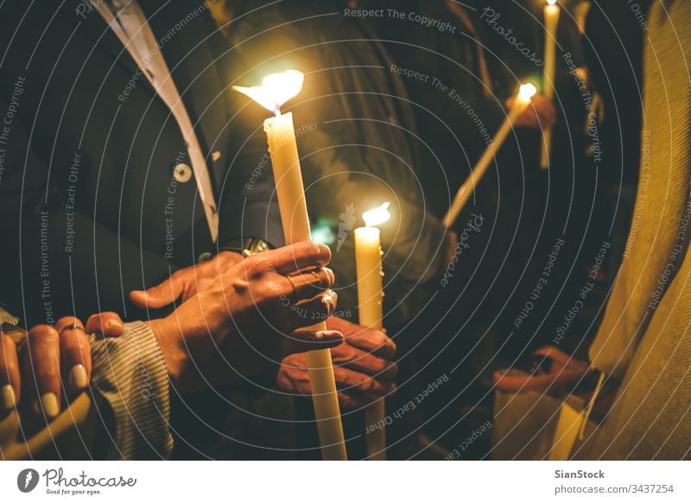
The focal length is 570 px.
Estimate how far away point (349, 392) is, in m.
0.608
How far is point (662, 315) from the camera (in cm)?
55.1
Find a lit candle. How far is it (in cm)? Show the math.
Pixel: (299, 232)
Edges: (275, 73), (333, 457)
Apparent size = √((333 - 275)² + (457 - 73)²) = 388 px
Real size ≈ 30.0 cm
Depth = focal length · real size / apparent size = 570 · 30.0 / 388 = 44.1 cm
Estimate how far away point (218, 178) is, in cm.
63.8
